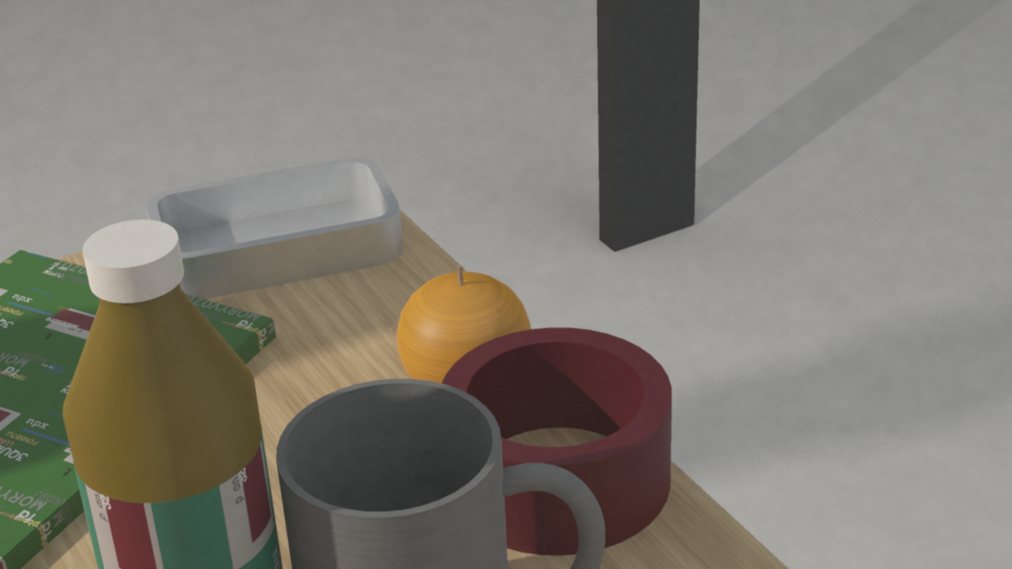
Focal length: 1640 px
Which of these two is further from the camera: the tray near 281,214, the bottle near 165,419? the tray
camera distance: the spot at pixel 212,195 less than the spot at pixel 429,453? nope
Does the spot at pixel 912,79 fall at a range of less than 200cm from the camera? nope
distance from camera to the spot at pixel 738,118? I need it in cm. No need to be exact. 278cm
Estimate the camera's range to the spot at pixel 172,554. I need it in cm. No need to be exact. 55cm
